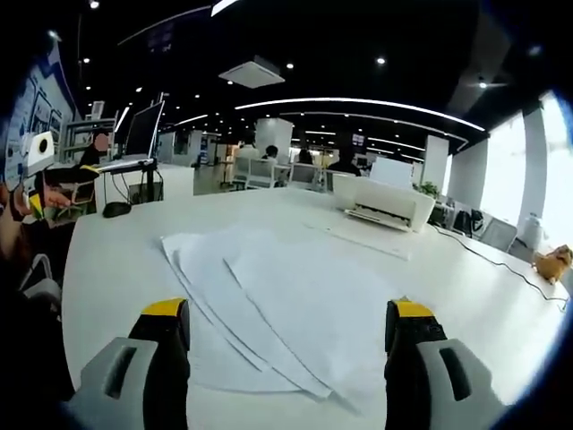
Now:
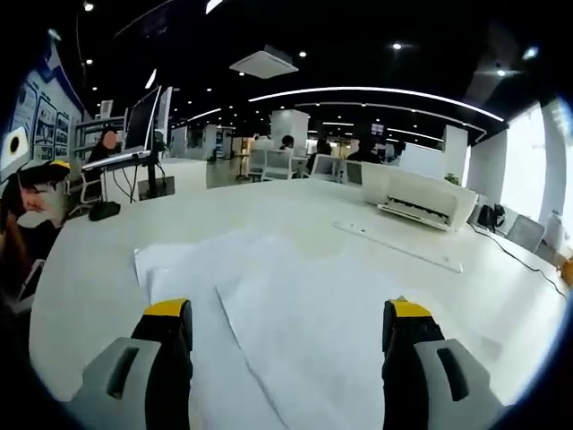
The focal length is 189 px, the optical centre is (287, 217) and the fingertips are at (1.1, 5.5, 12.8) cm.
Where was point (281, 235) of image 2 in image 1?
[265, 231]
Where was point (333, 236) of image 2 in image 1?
[305, 233]
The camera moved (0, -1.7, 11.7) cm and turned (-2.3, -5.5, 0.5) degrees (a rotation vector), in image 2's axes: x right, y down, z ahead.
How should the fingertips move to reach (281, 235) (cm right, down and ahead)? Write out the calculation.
Match in image 1: (265, 231)
Lens distortion: too large to triangulate
Depth: about 33.3 cm
Right of the camera = (x - centre x) * depth / focal length = (281 - 287) * 33.3 / 189 = -1.1 cm
Down from the camera = (y - centre y) * depth / focal length = (235 - 217) * 33.3 / 189 = 3.2 cm
Offset = (right, down, depth) - fingertips = (-1.1, 3.2, 33.3) - (1.1, 5.5, 12.8) = (-2.2, -2.3, 20.5) cm
Between the fingers? no
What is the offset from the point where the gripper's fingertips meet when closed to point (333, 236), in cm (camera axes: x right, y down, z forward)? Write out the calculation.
Match in image 1: (305, 233)
Lens distortion: too large to triangulate
Depth: about 34.7 cm
Right of the camera: about 8.7 cm
Down from the camera: about 3.6 cm
Offset = (right, down, depth) - fingertips = (8.7, 3.6, 34.7) - (1.1, 5.5, 12.8) = (7.6, -1.9, 21.9) cm
Between the fingers? no
